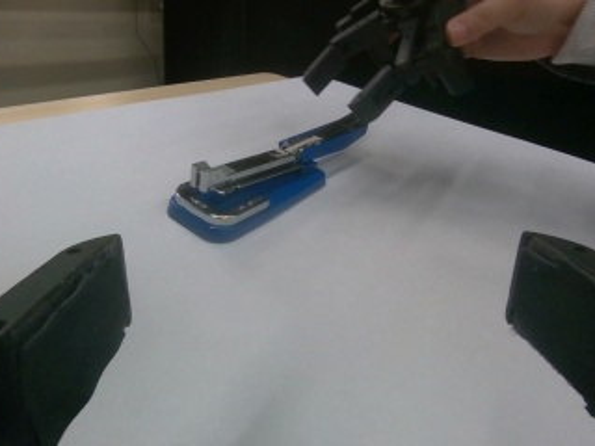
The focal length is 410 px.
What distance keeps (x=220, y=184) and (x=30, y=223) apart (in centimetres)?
11.8

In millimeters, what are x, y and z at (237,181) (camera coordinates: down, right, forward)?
(-28, -41, 272)

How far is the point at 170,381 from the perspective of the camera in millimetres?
170

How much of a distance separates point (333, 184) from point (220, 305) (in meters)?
0.175

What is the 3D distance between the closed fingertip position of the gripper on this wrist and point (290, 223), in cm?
17.5

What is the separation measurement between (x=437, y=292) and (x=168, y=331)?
161mm

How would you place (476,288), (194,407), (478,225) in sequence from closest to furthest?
1. (194,407)
2. (476,288)
3. (478,225)

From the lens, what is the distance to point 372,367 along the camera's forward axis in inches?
7.76

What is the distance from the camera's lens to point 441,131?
1.726ft

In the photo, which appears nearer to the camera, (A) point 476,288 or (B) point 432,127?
(A) point 476,288

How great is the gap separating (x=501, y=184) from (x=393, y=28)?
191 mm

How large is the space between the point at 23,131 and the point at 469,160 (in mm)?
442

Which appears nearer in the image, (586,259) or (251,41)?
(586,259)

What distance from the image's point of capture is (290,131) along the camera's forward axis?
439 mm

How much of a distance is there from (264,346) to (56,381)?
5.46 inches

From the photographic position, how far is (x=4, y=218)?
0.237 meters

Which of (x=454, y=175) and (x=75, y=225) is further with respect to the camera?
(x=454, y=175)

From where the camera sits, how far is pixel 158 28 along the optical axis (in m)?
1.572

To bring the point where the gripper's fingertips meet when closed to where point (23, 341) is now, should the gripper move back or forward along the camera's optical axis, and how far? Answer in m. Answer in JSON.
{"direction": "back", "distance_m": 0.058}

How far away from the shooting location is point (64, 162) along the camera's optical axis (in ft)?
0.995

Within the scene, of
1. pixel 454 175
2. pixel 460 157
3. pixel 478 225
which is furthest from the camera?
pixel 460 157

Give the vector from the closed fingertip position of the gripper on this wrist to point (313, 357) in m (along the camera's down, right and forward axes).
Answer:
(0.057, 0.004, 0.081)

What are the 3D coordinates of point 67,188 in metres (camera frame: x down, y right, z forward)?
(-0.024, -0.162, 0.275)

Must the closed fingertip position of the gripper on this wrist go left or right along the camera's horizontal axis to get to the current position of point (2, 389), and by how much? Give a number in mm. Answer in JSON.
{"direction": "left", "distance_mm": 45}

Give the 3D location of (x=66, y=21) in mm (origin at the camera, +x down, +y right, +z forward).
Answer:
(-684, -785, 1321)

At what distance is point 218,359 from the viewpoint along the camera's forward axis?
184 mm

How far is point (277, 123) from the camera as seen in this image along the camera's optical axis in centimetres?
45.0
